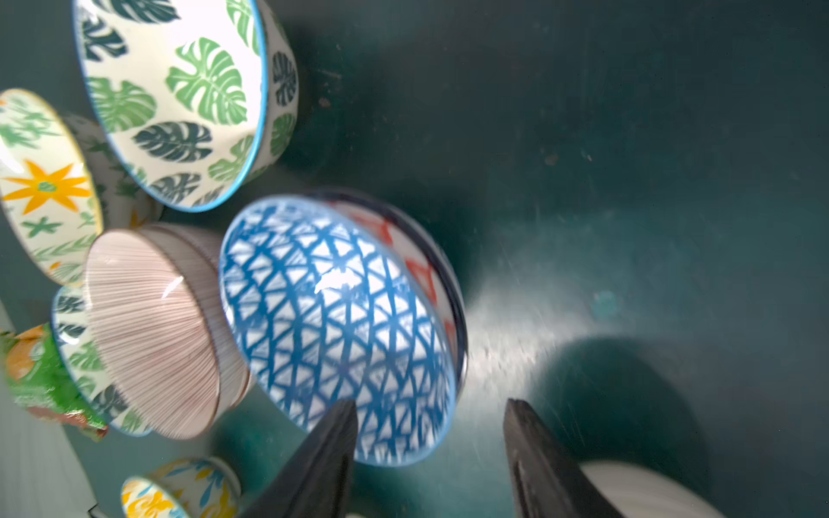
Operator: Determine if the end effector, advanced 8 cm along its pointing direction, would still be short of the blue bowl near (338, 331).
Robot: no
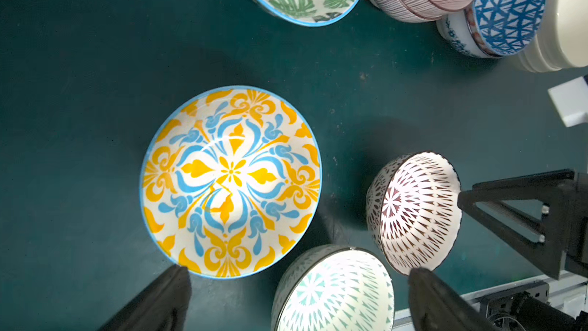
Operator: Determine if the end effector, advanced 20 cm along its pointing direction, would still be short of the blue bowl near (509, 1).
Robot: yes
